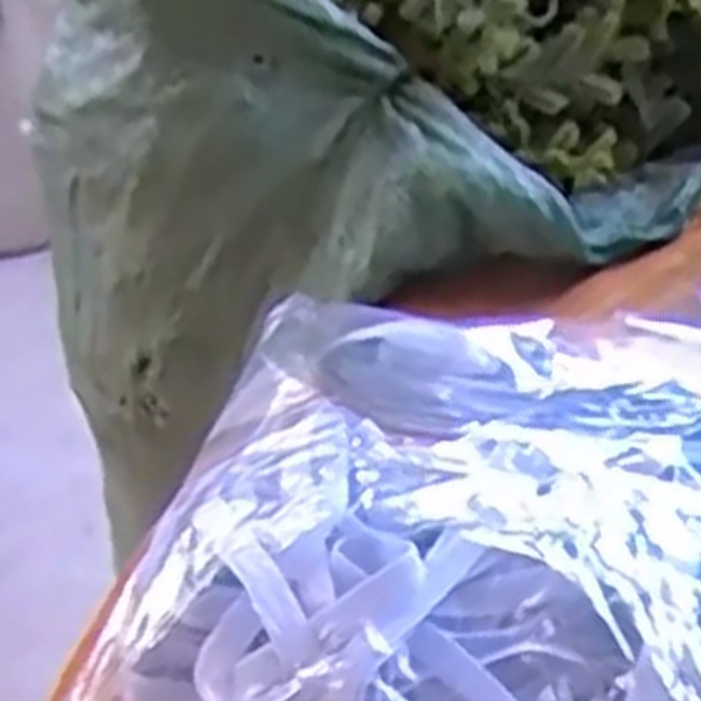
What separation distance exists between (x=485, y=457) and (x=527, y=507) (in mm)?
25

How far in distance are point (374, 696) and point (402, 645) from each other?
0.02 m

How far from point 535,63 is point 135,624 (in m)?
0.42

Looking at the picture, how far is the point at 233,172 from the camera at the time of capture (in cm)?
74.6

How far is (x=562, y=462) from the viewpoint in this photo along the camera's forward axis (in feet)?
1.48

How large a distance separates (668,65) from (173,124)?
289mm

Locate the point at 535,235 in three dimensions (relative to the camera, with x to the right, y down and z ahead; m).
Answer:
(0.094, -0.057, 0.681)

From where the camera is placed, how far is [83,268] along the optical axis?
32.31 inches

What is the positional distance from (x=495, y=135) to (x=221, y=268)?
0.16 m

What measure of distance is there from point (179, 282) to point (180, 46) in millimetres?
122

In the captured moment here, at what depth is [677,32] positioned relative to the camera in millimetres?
790

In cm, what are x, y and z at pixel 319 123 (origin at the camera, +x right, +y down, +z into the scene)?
(-1.5, -11.6, 71.7)

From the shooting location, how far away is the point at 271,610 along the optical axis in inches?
16.18

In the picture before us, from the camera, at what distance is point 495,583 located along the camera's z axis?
0.42 metres

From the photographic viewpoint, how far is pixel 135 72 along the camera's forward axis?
0.75 metres

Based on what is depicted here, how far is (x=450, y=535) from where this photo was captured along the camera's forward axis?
425 mm

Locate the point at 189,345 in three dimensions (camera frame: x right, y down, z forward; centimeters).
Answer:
(-8.8, -0.2, 75.5)

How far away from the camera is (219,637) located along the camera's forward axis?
16.34 inches
